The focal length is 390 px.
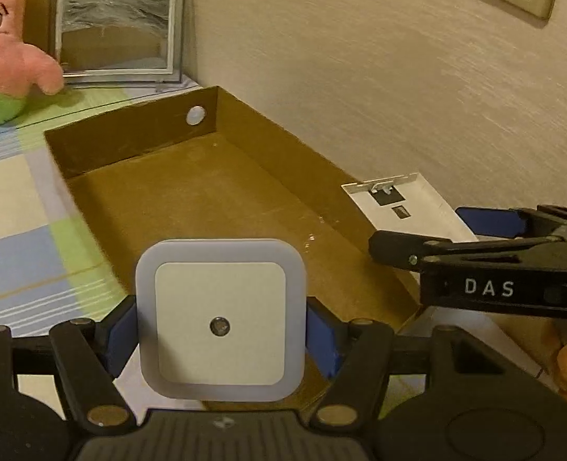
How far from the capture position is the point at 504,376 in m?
0.071

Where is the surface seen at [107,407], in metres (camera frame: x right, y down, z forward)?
(-0.030, 0.033, 0.060)

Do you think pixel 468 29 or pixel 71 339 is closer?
pixel 71 339

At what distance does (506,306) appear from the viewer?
0.131 metres

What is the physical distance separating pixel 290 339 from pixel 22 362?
0.083 meters

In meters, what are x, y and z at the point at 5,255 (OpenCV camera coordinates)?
(-0.245, 0.026, 0.285)

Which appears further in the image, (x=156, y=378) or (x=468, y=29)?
(x=468, y=29)

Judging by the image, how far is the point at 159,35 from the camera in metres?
0.512

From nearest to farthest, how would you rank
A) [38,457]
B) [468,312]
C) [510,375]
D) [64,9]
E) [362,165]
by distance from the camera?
[38,457] < [510,375] < [468,312] < [362,165] < [64,9]

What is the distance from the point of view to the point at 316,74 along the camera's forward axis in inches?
15.89

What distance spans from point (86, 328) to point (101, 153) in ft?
1.103

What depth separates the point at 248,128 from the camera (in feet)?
1.386

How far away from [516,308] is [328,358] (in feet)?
0.263

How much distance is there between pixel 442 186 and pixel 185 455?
336mm

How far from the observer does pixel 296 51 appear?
411 millimetres

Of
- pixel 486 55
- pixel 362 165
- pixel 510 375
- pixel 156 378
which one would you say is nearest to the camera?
pixel 510 375

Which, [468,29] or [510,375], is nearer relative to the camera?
[510,375]

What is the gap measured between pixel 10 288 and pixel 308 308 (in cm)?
26.8

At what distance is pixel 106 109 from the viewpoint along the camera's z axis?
48.8 centimetres

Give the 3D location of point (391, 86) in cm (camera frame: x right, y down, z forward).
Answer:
(10.4, -13.1, 33.9)

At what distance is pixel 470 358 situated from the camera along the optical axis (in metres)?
0.085

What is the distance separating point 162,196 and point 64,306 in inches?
5.98

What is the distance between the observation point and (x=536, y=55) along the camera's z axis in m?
0.225
